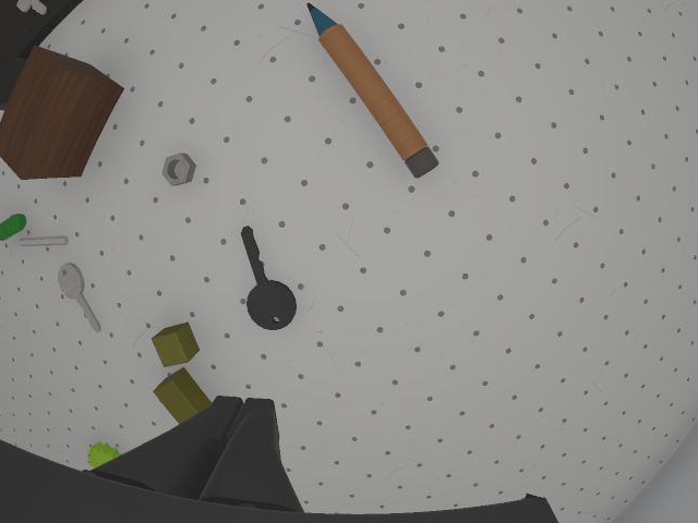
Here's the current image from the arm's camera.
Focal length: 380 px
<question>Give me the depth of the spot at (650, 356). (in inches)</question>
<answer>About 8.0 inches</answer>
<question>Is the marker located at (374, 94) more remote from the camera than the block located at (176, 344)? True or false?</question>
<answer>False</answer>
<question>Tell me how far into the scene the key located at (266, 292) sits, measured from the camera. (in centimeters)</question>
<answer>About 20.3 centimeters</answer>
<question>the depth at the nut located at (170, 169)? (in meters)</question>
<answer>About 0.191 meters</answer>
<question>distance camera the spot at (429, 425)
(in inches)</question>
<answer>About 8.7 inches</answer>
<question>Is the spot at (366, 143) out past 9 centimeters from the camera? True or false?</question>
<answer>True</answer>
